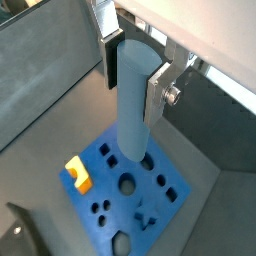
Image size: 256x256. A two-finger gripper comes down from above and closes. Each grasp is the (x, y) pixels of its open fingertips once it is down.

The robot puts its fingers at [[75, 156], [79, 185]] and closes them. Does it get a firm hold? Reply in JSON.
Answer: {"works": false, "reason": "finger_hits_object"}

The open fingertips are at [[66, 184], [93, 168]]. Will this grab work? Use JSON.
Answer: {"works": true}

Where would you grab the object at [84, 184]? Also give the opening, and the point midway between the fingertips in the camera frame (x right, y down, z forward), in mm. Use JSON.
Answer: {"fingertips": [[74, 182], [89, 167]], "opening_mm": 43, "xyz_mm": [-99, 81, 358]}

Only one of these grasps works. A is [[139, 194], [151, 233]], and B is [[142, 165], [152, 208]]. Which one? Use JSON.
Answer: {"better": "A", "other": "finger_hits_object"}

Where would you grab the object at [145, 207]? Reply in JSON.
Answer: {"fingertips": [[134, 202], [158, 228]]}

